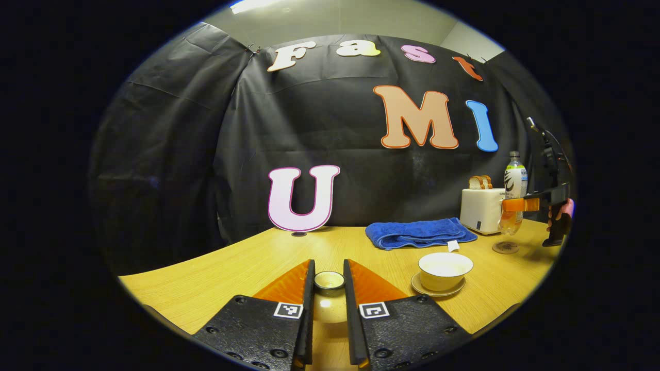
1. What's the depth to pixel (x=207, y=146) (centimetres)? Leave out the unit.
59.9
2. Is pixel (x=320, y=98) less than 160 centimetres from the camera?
yes
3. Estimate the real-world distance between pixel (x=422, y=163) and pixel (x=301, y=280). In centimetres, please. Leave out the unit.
64.3
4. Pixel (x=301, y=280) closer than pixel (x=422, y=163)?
yes
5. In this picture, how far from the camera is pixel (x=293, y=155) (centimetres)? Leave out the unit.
69.8
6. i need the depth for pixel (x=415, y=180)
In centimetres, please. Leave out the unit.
59.9
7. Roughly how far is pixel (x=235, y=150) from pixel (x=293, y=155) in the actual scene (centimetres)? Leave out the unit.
28.7
